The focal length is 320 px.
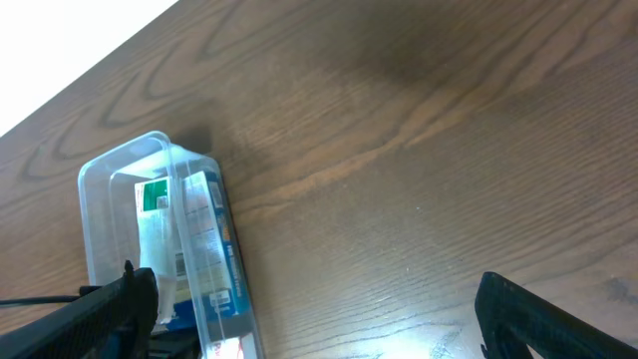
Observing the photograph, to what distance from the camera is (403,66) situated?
1.146 ft

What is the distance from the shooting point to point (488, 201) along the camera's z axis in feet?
1.012

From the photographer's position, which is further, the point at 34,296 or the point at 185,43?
the point at 34,296

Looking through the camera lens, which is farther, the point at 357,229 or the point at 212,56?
the point at 212,56

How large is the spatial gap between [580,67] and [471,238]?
0.186 metres

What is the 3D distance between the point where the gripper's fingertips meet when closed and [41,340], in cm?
6.2

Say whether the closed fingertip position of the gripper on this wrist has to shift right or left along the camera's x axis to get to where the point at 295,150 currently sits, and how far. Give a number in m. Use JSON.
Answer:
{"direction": "left", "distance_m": 0.024}

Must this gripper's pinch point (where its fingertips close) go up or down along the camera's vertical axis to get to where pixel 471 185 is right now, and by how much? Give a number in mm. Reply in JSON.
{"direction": "up", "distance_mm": 27}

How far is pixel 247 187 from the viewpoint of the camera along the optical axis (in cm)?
39.8

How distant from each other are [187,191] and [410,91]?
10.82 inches

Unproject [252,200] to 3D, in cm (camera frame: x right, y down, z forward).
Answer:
(-7.7, 2.8, 39.4)

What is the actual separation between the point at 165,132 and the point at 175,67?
94mm

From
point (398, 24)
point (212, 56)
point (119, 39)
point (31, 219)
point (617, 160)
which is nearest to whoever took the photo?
point (617, 160)

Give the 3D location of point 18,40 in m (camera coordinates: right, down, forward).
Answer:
(-0.427, -0.198, 0.461)

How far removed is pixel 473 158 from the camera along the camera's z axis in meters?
0.317

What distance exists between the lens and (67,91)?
1.744 ft

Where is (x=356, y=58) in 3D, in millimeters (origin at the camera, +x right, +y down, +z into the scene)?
(46, -137, 368)

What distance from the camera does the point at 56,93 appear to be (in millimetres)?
541

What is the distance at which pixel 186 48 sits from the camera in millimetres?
454

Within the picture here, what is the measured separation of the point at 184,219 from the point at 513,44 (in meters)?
0.382

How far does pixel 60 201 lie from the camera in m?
0.510

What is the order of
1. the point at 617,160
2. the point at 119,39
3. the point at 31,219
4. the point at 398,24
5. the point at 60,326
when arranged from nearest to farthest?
the point at 60,326
the point at 617,160
the point at 398,24
the point at 119,39
the point at 31,219

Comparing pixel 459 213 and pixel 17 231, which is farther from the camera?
pixel 17 231

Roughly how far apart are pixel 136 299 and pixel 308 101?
325 millimetres

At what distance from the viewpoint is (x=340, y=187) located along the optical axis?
35.9 centimetres

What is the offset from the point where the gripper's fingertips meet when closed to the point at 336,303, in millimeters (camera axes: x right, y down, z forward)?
(22, 100, 253)

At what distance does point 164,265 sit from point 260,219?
11.7 centimetres
